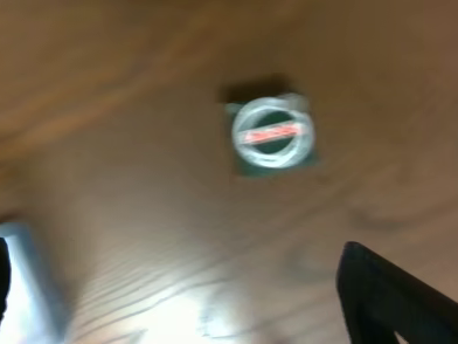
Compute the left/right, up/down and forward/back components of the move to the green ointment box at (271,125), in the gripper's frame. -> 7.7 cm right, 5.0 cm down and 20.6 cm forward
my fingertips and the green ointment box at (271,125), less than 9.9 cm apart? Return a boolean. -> false
